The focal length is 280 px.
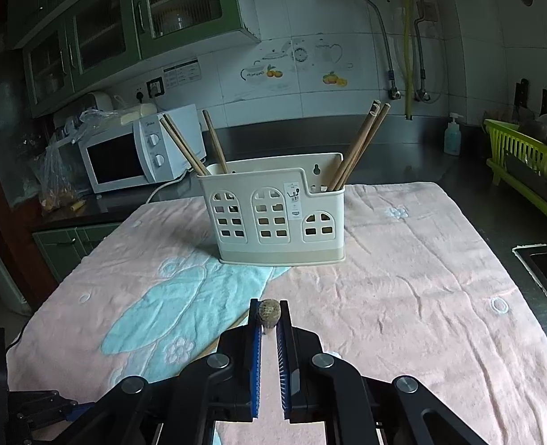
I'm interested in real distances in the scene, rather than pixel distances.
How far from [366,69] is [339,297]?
1000mm

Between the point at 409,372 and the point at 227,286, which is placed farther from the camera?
the point at 227,286

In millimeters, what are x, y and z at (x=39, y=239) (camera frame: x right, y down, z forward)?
(-1079, 56, 930)

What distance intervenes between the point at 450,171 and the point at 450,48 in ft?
1.89

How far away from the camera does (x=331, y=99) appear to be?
104.1cm

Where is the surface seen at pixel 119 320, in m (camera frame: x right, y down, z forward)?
(-0.218, 0.136, 0.328)

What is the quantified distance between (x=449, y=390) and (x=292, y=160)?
13.67 inches

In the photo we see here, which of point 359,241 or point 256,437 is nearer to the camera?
point 256,437

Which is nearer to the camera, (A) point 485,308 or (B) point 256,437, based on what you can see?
(B) point 256,437

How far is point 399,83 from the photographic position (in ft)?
3.10

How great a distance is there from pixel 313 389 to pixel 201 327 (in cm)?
27.1

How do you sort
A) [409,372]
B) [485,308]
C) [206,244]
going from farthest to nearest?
[206,244]
[485,308]
[409,372]

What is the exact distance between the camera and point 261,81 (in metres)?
1.04

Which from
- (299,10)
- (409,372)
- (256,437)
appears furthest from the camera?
(299,10)

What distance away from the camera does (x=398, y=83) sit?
3.104 ft

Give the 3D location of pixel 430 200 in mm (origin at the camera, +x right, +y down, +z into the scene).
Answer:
(333, -52, 516)

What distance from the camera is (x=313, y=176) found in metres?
0.39

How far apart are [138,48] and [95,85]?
1.045ft

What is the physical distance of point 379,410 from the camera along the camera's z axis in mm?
62

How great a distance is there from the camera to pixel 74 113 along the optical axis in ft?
3.29

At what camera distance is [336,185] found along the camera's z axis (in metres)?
0.34

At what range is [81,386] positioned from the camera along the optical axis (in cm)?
22.4

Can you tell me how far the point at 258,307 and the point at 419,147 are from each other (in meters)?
1.11
